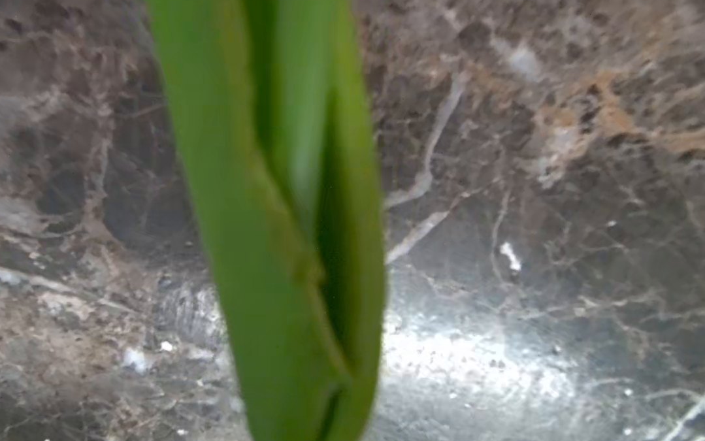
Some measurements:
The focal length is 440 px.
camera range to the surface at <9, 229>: 111 mm
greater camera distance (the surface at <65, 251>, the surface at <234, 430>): the surface at <234, 430>
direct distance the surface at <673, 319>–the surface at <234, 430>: 137 mm
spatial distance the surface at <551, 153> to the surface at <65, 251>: 136 mm
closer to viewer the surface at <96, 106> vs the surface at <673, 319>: the surface at <96, 106>
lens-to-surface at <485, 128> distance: 121 mm
